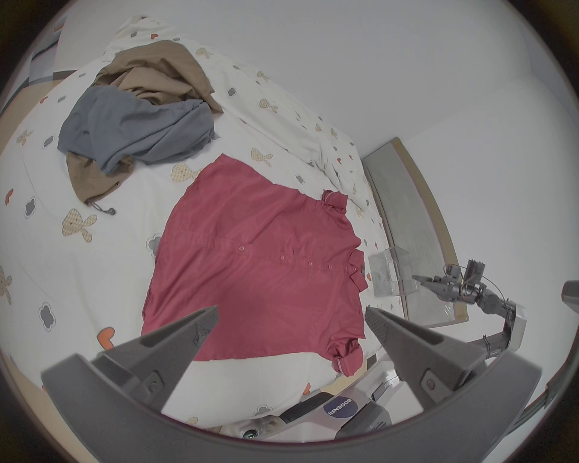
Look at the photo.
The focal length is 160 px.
- Check whether the point at (261, 273) lies at a greater depth than the point at (314, 206).
- nope
- Check whether the point at (404, 258) lies at a greater depth than the point at (214, 358).
- yep
- Check whether the point at (359, 309) lies at a greater depth than the point at (252, 276).
- yep
- What's the range from the camera to the point at (283, 307)? Round it.
- 34cm
